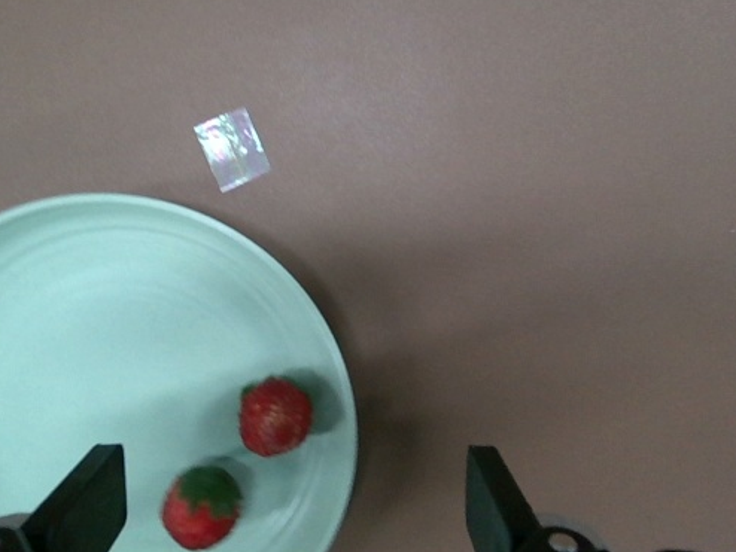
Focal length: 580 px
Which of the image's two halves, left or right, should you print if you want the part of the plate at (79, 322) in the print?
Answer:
left
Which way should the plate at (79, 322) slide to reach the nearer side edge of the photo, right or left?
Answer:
left
